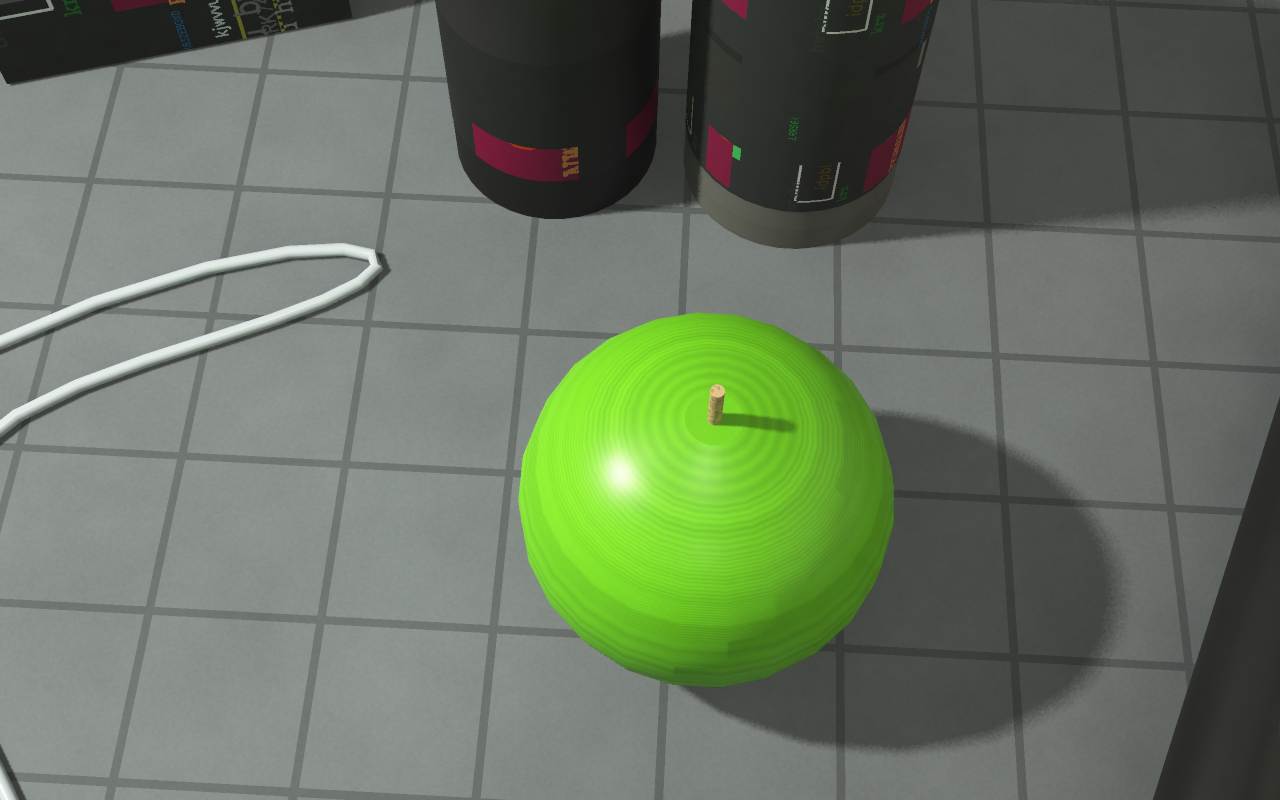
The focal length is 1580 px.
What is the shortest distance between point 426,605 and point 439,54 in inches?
5.78

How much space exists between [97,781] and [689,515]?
13.3cm

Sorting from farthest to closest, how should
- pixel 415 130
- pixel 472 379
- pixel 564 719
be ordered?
pixel 415 130
pixel 472 379
pixel 564 719

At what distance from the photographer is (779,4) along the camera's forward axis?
0.301 metres

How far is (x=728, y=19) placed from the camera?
1.030 feet

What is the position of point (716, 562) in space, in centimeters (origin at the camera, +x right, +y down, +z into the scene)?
(1.3, 2.8, 27.0)

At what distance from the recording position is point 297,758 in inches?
12.30

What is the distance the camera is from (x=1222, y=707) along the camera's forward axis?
11.63 inches

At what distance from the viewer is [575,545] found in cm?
27.9

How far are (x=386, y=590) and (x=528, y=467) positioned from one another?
56 millimetres

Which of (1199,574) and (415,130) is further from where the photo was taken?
(415,130)

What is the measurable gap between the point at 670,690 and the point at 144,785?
0.105 meters

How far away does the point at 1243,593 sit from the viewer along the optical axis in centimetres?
30.9

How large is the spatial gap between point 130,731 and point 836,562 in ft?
0.478

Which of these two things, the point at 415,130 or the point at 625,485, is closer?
the point at 625,485

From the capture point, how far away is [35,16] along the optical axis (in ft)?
1.227

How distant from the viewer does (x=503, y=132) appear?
34.8cm

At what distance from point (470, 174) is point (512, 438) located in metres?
0.070

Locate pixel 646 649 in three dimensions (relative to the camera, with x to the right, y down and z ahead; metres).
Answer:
(0.001, 0.045, 0.282)

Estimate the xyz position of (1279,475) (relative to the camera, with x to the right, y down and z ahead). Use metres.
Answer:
(0.130, 0.015, 0.321)

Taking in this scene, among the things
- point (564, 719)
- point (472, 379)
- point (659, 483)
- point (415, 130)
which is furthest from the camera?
point (415, 130)

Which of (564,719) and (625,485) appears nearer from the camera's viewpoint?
(625,485)

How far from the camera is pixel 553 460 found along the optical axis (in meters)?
0.284
